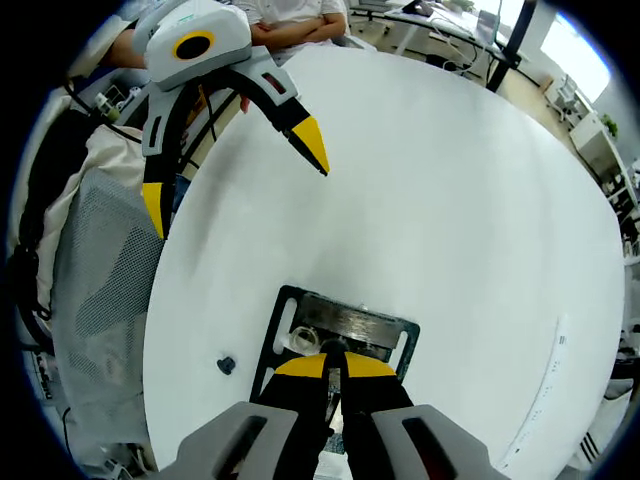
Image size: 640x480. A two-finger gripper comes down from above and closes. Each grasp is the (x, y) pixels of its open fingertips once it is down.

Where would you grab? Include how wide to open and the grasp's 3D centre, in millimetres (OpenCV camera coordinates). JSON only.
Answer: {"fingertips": [[217, 368], [242, 359]], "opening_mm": 37, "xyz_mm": [-106, 115, 182]}

